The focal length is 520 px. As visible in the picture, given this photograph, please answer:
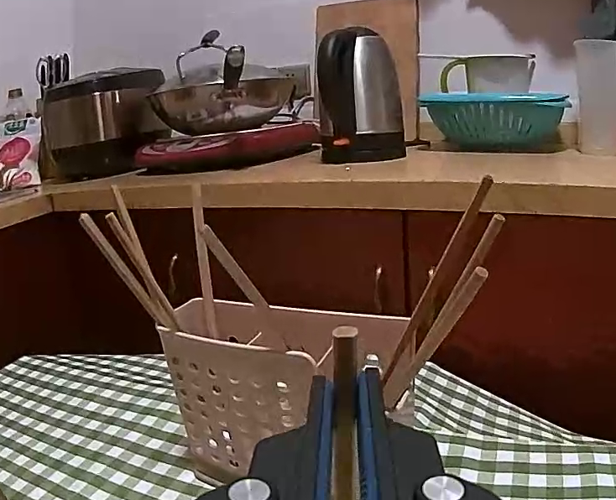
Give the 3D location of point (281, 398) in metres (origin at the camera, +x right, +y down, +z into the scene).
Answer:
(-0.018, 0.098, 0.330)

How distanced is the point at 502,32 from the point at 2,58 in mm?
1443

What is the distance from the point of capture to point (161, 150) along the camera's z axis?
961mm

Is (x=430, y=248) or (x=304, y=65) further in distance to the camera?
(x=304, y=65)

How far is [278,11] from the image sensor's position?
124.4 cm

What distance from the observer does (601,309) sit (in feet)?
1.914

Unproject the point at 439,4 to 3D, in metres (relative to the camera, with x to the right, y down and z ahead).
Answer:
(0.296, -0.572, 1.071)

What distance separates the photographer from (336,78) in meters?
0.801

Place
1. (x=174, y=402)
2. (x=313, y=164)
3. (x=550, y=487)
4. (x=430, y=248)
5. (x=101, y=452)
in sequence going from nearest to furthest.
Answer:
(x=550, y=487) → (x=101, y=452) → (x=174, y=402) → (x=430, y=248) → (x=313, y=164)

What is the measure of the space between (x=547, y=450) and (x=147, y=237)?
715mm

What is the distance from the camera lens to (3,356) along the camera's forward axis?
0.859 m

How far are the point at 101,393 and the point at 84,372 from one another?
3.03 inches

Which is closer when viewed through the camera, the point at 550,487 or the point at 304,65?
the point at 550,487

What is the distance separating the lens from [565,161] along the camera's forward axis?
0.736 metres

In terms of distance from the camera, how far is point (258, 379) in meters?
0.333

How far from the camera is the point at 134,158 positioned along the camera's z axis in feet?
3.304

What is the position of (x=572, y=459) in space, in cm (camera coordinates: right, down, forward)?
(22.1, 17.6, 36.7)

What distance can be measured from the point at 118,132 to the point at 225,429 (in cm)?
88.0

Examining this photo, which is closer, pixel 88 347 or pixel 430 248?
pixel 430 248

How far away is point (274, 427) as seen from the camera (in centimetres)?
34.1

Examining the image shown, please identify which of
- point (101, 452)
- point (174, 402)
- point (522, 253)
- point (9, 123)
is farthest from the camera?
point (9, 123)

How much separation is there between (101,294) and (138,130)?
15.12 inches

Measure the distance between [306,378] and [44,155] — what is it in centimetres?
115.0
